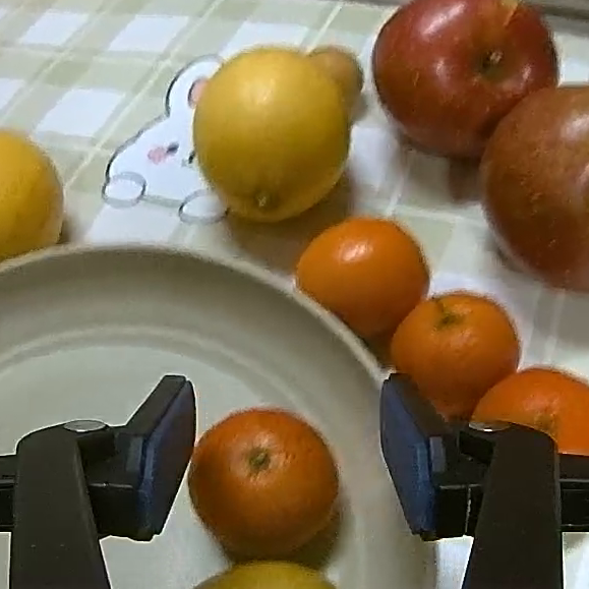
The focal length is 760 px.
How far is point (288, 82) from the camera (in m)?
0.244
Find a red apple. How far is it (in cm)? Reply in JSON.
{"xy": [461, 55], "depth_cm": 24.6}
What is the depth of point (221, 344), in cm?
22.5
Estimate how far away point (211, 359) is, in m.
0.224
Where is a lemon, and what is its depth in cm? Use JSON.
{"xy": [269, 124], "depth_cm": 23.9}
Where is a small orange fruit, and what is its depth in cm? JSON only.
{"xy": [364, 272], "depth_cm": 21.6}
